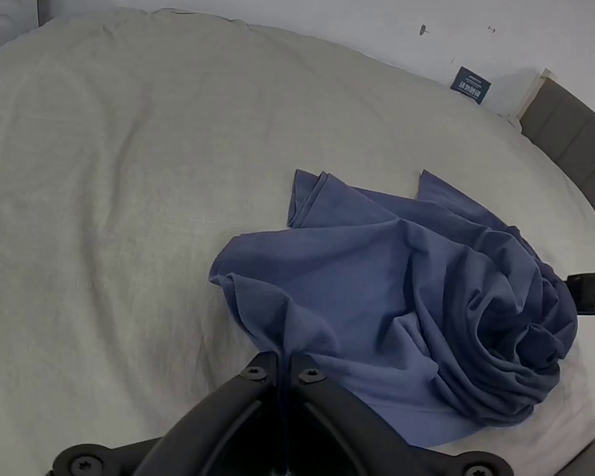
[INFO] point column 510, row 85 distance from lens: 0.885 metres
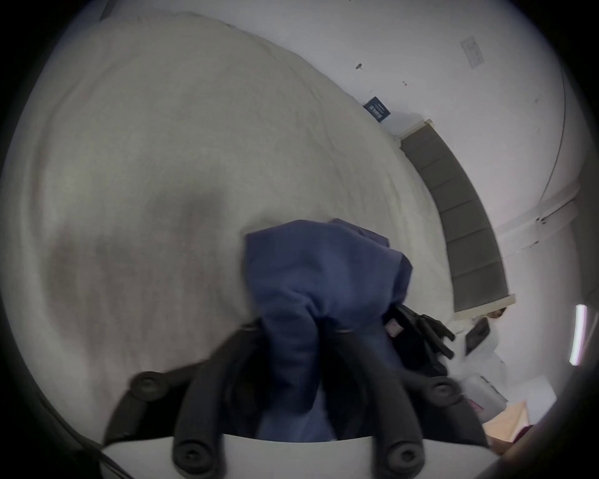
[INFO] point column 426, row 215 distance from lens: 0.594 metres
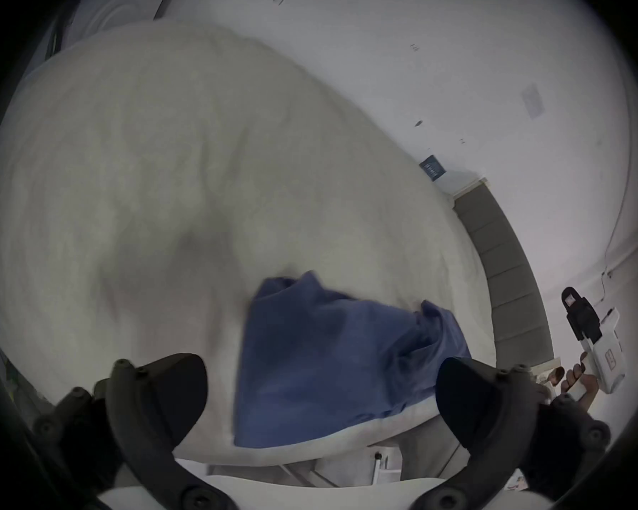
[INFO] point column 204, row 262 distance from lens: 0.154 metres
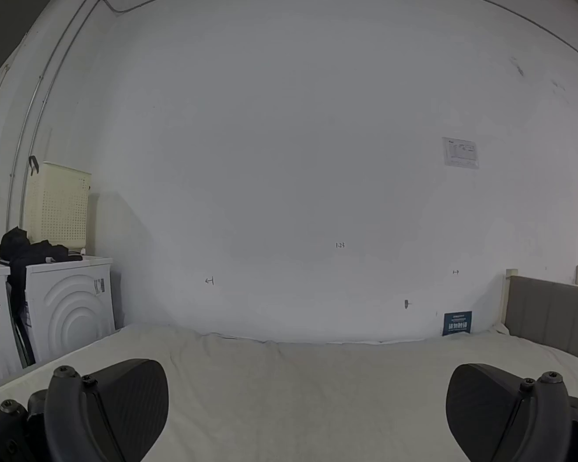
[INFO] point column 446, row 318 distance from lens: 1.056 metres
